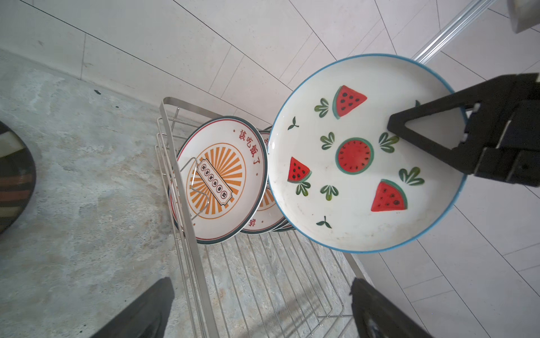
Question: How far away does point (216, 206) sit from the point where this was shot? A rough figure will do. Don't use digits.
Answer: Twenty-seven centimetres

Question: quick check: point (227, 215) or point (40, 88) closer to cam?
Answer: Point (227, 215)

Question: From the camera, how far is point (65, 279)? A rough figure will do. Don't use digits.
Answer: Twenty centimetres

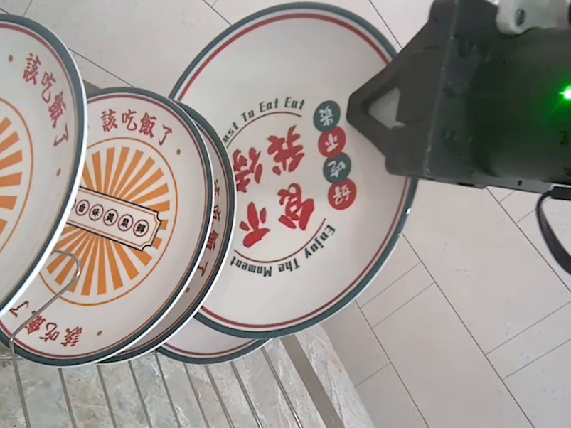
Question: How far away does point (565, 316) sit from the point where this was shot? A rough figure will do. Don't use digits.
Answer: Sixty-five centimetres

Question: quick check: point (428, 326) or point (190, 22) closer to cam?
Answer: Point (190, 22)

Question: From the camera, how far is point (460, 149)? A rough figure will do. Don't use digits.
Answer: Twenty-two centimetres

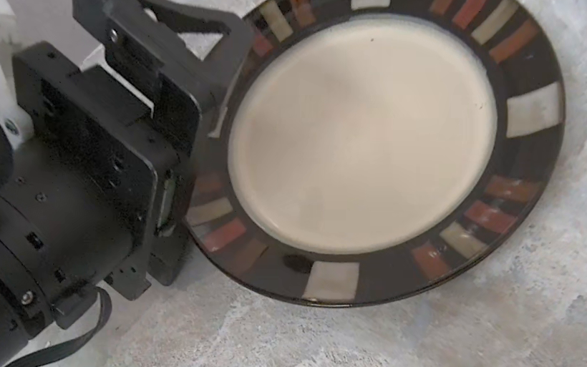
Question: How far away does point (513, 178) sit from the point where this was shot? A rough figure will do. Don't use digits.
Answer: Twenty-four centimetres

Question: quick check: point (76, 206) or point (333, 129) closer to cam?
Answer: Point (76, 206)

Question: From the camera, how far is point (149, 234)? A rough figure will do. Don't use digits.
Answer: Twenty-two centimetres

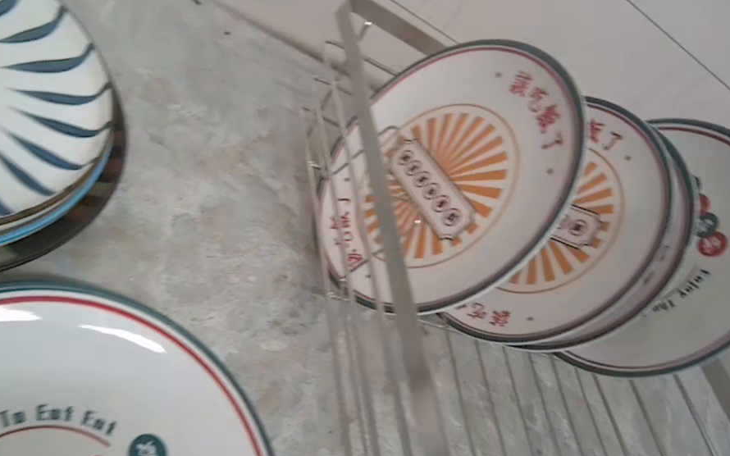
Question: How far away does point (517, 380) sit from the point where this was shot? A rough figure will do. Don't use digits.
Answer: Forty-six centimetres

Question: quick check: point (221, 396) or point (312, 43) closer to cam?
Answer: Point (221, 396)

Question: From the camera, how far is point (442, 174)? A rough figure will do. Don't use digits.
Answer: Thirty-six centimetres

